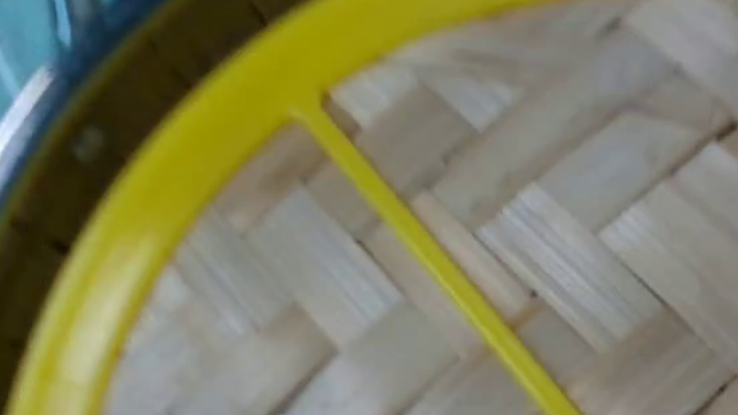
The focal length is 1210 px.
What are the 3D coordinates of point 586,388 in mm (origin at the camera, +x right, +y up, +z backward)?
(33, -28, -184)

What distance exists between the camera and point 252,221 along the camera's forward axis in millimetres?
196

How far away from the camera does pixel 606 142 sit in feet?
0.627

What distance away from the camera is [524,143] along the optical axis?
19.2 cm

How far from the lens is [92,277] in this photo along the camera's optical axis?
0.653 feet

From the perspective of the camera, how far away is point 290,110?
0.650 ft

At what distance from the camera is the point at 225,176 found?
0.649 ft

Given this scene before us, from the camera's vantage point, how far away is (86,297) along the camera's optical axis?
0.198m

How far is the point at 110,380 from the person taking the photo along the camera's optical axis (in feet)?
0.638

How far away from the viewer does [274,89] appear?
0.653 ft
